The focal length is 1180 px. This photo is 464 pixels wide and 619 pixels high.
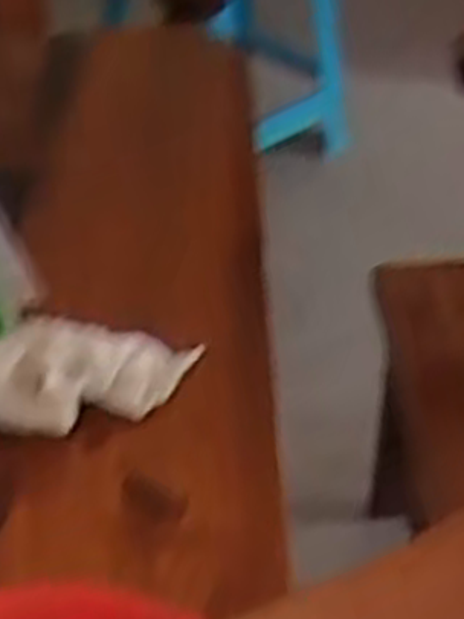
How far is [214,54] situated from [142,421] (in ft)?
1.665

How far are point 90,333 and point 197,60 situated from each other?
0.468 m

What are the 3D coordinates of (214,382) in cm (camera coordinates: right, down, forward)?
(-1.1, 4.8, 75.9)

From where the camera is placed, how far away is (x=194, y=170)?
1180mm

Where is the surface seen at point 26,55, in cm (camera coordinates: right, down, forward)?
(-17.3, -21.1, 102.1)

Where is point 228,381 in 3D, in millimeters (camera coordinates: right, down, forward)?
(-2, 47, 764)

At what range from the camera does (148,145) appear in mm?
1103

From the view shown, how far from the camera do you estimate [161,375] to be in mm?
746

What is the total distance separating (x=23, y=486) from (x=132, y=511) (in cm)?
7.3

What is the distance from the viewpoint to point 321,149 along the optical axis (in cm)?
219.4

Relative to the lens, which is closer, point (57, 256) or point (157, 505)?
point (157, 505)

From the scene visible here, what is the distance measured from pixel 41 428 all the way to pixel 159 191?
0.477 metres

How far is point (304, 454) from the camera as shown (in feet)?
5.316

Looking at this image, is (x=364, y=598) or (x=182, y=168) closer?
(x=364, y=598)

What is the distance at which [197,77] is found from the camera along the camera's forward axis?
111.9 cm

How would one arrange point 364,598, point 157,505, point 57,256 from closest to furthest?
point 364,598
point 157,505
point 57,256

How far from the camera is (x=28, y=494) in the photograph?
2.307 ft

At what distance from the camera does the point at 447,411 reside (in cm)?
134.2

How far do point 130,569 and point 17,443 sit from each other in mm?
122

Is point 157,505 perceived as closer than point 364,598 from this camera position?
No

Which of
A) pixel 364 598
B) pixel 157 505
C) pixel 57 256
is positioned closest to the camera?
pixel 364 598

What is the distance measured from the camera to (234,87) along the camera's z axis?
1.167m

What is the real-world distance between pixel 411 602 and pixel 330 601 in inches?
1.33
